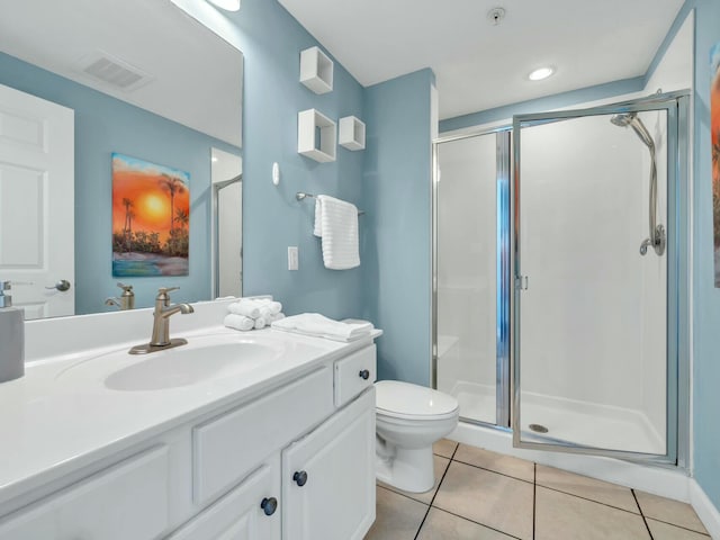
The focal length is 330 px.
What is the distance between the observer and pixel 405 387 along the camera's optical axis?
1777mm

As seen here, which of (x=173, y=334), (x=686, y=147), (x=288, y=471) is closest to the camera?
(x=288, y=471)

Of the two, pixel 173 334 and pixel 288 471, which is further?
pixel 173 334

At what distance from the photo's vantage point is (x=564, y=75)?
212 cm

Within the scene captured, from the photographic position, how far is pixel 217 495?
24.7 inches

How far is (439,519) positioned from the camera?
4.54ft

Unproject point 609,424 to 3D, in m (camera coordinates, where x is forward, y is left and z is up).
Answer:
(1.97, -1.50, -0.93)

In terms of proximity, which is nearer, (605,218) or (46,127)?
(46,127)

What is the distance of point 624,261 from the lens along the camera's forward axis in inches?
80.0

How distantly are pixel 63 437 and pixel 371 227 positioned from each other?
6.32 feet

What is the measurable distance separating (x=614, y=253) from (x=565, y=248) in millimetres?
270

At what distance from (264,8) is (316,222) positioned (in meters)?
0.99

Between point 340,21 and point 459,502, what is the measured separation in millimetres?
2398

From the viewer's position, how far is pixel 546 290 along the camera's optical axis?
2.27 m

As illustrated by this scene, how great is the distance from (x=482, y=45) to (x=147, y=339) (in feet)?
7.10

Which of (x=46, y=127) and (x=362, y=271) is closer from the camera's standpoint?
(x=46, y=127)

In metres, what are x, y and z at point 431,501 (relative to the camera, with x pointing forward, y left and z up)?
(1.49, -0.33, -1.06)

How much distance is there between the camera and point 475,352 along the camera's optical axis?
224 cm

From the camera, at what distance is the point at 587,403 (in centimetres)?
215

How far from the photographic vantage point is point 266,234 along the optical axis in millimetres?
1495

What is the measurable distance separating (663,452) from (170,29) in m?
2.77

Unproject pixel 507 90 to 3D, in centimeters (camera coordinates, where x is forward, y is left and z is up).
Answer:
(231, -105, 127)

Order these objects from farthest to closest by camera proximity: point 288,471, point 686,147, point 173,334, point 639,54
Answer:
point 639,54 > point 686,147 > point 173,334 > point 288,471
